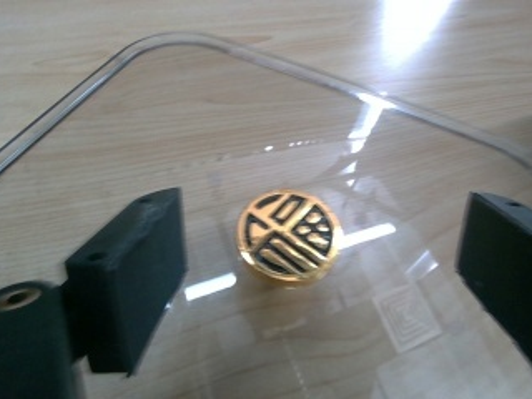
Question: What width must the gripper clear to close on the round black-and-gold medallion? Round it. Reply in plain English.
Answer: 3 cm

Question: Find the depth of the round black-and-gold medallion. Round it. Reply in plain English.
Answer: It's 11 cm away.

